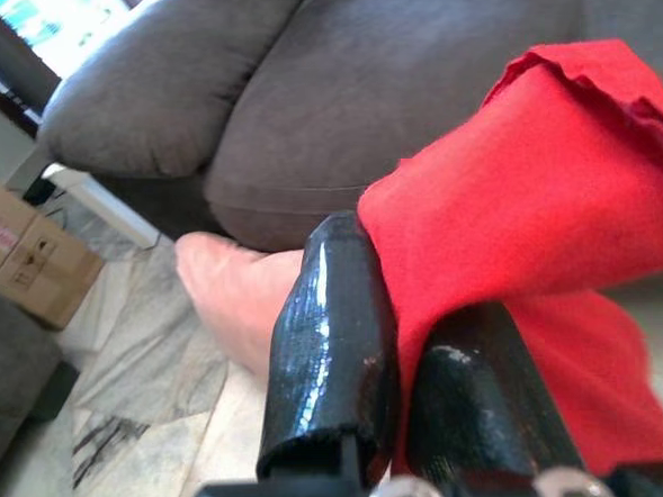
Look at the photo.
- Depth reading at the spot at pixel (195, 346), in cm? Digits only.
= 104.8
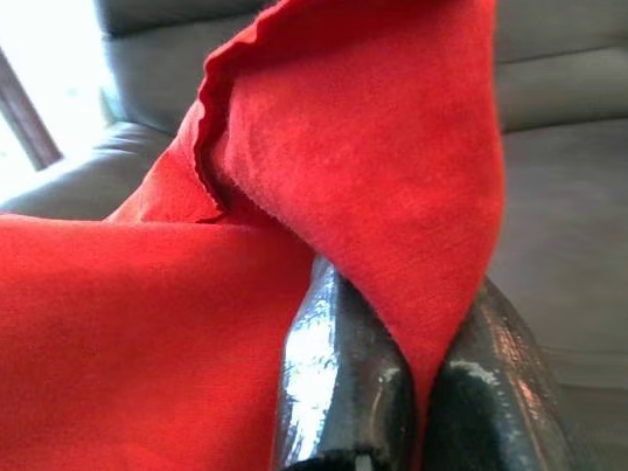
- Depth reading at the spot at pixel (61, 346), in cm? Digits only.
= 8.4
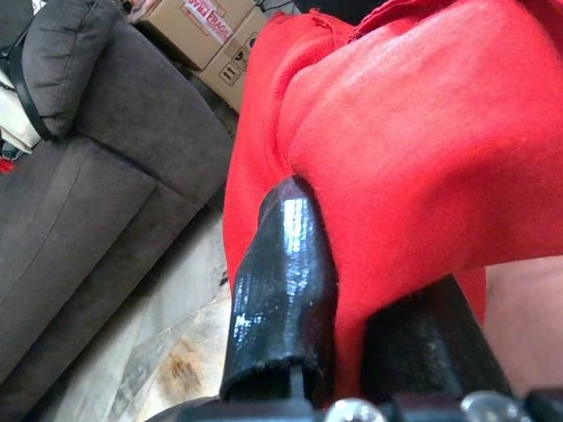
- Depth reading at the spot at pixel (154, 177), in cm? Digits only.
= 87.2
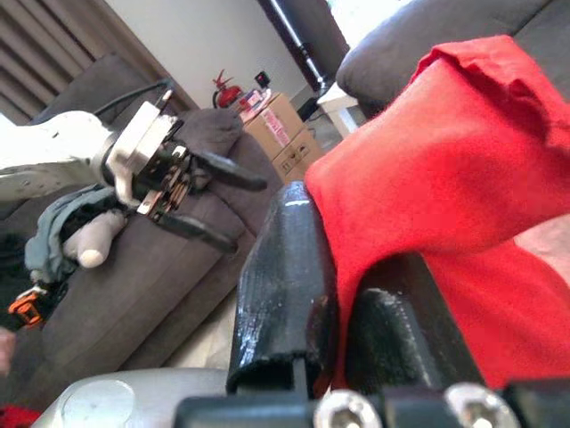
- Depth reading at the spot at pixel (89, 148), in cm? Digits only.
= 31.2
